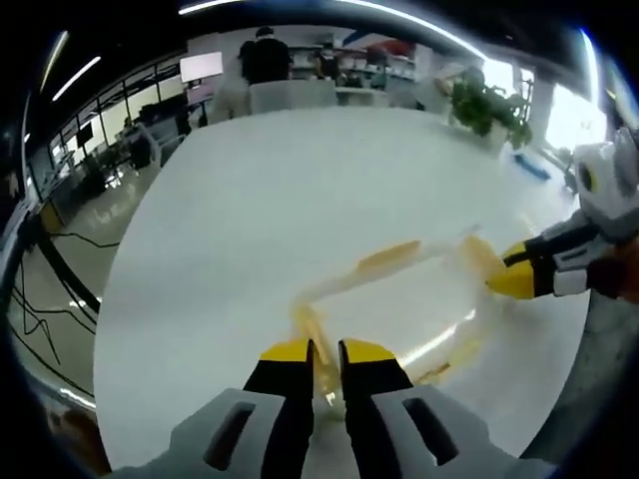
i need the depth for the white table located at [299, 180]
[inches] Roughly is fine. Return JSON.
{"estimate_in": 12}
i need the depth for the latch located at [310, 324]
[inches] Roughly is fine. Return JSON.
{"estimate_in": 6}
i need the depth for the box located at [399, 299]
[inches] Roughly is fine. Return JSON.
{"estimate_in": 6}
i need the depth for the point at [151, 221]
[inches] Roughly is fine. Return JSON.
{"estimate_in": 10}
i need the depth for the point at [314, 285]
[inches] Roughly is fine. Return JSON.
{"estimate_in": 7}
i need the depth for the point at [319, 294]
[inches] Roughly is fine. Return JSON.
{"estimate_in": 7}
